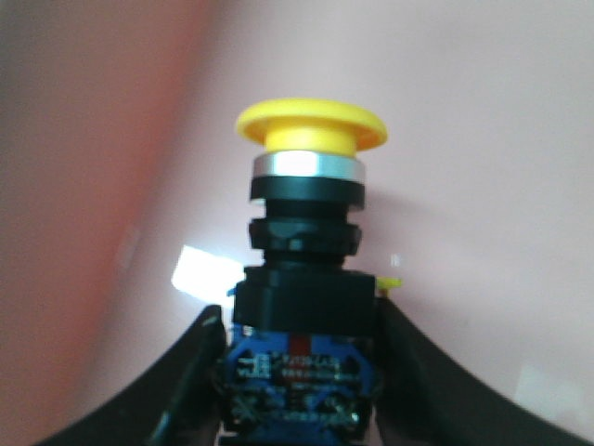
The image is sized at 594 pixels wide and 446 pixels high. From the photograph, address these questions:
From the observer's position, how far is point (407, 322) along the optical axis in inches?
3.94

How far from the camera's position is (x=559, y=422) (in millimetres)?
190

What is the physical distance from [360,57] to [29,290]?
16.1cm

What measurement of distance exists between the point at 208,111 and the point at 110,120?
0.07m

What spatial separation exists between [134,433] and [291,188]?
57mm

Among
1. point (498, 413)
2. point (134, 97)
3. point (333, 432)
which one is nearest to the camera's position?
point (498, 413)

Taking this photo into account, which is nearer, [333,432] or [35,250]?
[333,432]

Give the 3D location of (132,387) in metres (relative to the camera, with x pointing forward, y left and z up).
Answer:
(0.077, 0.027, -0.029)

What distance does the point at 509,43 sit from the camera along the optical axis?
213 mm

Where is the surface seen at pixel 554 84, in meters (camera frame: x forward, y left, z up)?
(0.211, -0.119, 0.059)

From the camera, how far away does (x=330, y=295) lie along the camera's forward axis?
0.321ft

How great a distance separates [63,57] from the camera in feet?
0.38

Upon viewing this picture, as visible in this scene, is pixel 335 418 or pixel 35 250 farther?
pixel 35 250

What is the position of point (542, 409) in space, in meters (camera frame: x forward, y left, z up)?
(0.190, -0.103, -0.081)

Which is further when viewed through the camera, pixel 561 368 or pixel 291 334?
pixel 561 368

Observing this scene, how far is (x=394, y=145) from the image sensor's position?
0.672 feet

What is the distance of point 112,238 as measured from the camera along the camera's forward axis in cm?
16.8

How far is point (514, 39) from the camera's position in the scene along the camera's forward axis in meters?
0.21

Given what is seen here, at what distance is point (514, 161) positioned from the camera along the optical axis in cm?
20.5

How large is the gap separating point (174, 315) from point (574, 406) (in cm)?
17.0

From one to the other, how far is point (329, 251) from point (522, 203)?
0.14 meters

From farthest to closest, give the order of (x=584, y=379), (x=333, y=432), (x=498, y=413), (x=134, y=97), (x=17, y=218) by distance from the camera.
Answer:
(x=584, y=379), (x=134, y=97), (x=17, y=218), (x=333, y=432), (x=498, y=413)

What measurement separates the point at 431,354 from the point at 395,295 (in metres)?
0.11
